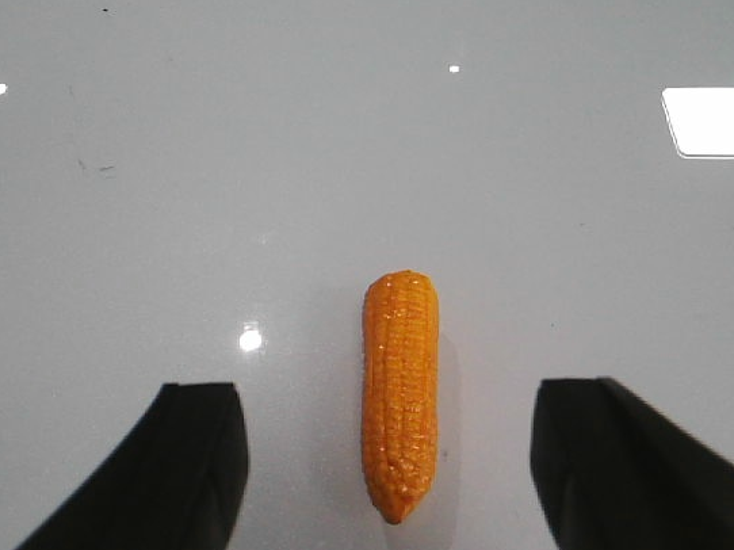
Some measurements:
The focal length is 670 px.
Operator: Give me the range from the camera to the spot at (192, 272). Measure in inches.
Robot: Roughly 17.5 in from the viewpoint.
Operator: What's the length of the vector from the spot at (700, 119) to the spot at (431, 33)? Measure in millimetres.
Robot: About 234 mm, straight-line.
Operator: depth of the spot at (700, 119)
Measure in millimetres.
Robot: Roughly 505 mm.
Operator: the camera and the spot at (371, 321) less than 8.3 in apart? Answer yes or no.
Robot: no
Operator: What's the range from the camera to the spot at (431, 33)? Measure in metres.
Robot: Roughly 0.588 m from the viewpoint.
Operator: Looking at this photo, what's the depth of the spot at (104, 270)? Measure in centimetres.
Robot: Estimated at 44.9 cm.
